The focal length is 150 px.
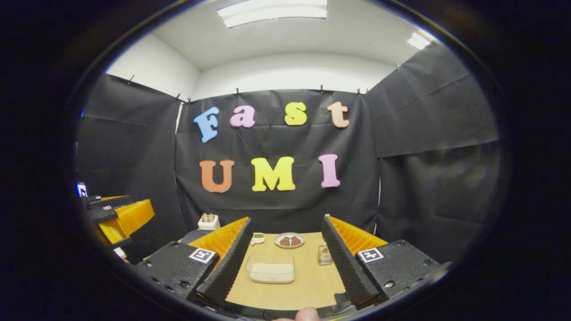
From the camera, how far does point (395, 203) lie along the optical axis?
2.823 ft

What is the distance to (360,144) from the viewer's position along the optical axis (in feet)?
3.909

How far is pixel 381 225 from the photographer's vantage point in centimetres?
96.0

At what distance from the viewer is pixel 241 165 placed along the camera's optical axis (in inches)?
44.90

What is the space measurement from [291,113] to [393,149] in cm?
96.4

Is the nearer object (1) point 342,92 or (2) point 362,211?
(2) point 362,211

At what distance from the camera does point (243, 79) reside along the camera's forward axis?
157.1cm

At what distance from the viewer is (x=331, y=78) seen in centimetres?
154.9

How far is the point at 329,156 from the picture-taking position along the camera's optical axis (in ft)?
3.891

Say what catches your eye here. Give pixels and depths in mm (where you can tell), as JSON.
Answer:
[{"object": "rice box", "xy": [271, 268], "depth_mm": 528}, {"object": "chopstick holder", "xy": [208, 220], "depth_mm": 787}, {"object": "cooker", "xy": [194, 235]}]

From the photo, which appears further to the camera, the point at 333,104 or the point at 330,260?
the point at 333,104

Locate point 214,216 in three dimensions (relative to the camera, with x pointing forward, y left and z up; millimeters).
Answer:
(891, 532, -451)

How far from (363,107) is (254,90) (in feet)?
3.767

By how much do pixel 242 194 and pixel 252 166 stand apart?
0.278 m

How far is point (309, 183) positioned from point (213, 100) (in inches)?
48.39

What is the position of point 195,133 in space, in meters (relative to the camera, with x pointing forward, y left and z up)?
(1.018, 0.775, 0.283)

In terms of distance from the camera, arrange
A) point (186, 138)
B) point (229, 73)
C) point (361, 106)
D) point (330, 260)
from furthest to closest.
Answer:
point (229, 73) > point (361, 106) > point (186, 138) > point (330, 260)

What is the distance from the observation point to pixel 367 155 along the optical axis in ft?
3.811
